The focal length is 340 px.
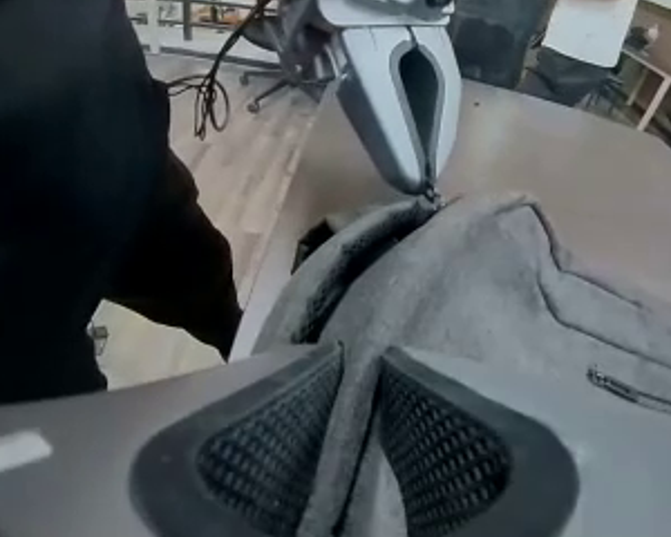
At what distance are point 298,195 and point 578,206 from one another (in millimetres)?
329

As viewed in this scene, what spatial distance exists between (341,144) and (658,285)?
0.386 m

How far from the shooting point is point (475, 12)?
114.1cm

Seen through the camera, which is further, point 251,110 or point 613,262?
point 251,110

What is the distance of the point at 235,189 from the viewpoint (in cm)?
133.3

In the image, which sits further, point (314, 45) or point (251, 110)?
point (251, 110)

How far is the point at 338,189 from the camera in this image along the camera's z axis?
0.311m

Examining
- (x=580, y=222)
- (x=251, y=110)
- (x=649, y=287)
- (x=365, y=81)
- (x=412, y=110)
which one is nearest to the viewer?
(x=365, y=81)

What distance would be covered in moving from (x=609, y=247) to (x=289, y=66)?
0.374 metres

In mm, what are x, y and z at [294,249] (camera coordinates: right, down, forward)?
(-32, -14, 259)

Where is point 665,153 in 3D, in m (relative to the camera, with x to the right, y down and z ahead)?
(0.721, -0.207, 0.515)

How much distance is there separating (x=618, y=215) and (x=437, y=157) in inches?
13.17

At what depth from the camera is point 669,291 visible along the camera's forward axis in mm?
274

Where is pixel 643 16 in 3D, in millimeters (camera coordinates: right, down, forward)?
(3793, -2821, 2384)

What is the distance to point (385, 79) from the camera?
167mm

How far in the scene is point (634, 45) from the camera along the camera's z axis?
2536 mm

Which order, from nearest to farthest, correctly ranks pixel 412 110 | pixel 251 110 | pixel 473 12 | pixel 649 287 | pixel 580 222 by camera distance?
pixel 412 110, pixel 649 287, pixel 580 222, pixel 473 12, pixel 251 110

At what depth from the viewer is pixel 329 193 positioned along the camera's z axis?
30.5cm

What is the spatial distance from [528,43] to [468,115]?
4.204 ft

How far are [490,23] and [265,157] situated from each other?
4.039ft

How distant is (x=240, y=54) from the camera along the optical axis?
197.2cm

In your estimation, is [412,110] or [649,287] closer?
[412,110]

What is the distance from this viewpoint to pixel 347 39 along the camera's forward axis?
0.498 feet
